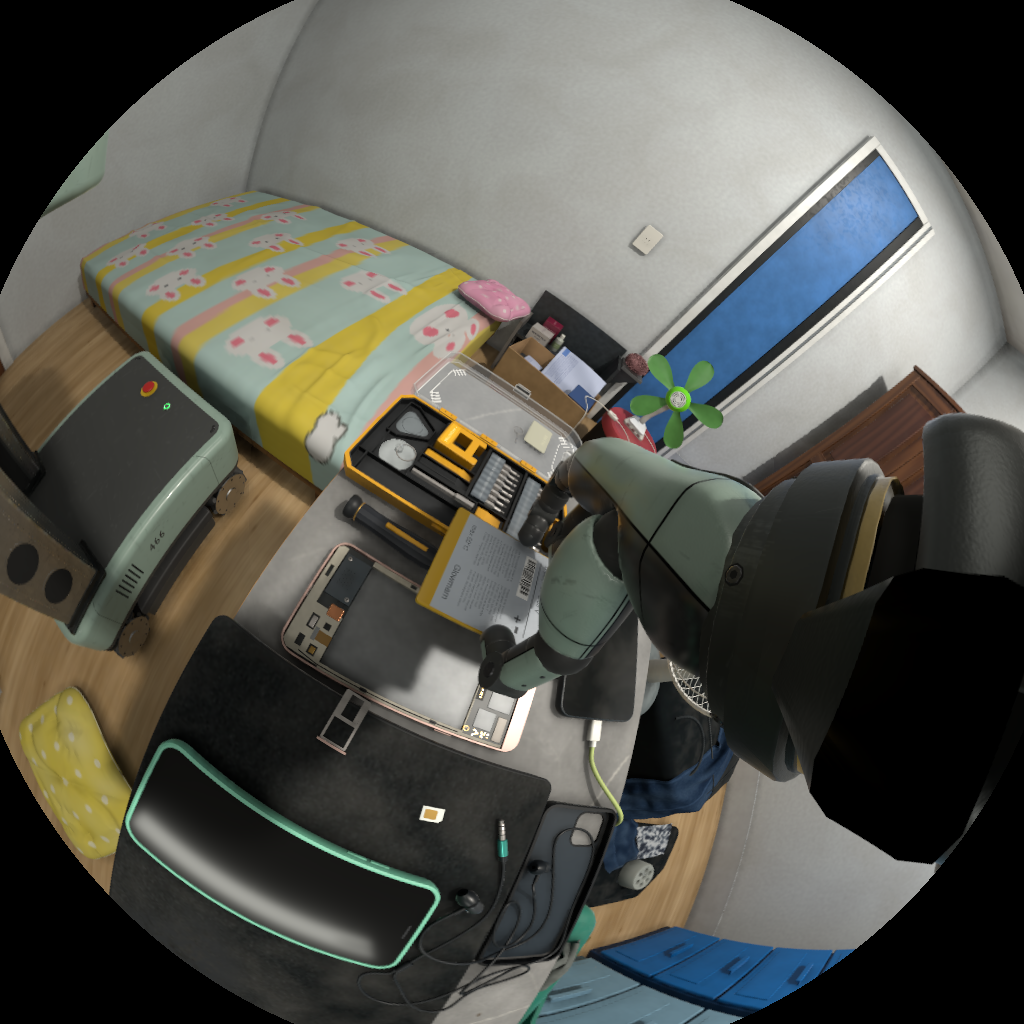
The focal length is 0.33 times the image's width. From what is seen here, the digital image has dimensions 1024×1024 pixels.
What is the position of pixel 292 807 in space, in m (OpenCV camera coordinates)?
(-0.104, 0.140, 0.089)

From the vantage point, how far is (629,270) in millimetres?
1045

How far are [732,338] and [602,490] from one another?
151.0 cm

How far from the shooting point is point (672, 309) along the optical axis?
1103mm

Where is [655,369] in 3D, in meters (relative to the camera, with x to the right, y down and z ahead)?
(0.491, -0.488, 1.005)

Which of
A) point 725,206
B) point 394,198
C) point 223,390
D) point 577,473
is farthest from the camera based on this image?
point 394,198

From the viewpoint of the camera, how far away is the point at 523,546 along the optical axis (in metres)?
0.199

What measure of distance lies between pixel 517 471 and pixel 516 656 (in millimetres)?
185

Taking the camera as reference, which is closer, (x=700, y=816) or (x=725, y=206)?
(x=725, y=206)

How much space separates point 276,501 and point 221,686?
0.782m

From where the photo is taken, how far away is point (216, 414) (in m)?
0.477

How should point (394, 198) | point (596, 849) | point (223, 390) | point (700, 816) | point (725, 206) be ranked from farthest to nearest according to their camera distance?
point (394, 198) > point (700, 816) > point (725, 206) > point (223, 390) > point (596, 849)

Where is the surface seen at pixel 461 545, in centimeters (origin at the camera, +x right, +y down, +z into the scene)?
(-2.7, 1.8, 17.7)

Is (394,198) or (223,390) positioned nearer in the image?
(223,390)

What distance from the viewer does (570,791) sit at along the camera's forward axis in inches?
6.93

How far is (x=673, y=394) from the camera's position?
3.249 ft

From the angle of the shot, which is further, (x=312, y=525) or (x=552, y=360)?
(x=552, y=360)

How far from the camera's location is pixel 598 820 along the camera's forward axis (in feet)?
0.559

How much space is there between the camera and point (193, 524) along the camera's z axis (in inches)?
19.25

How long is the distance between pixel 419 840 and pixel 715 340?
162.2cm

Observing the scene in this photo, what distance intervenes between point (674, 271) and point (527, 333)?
2.216 feet

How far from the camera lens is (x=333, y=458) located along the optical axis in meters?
0.581

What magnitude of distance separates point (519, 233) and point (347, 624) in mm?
1504
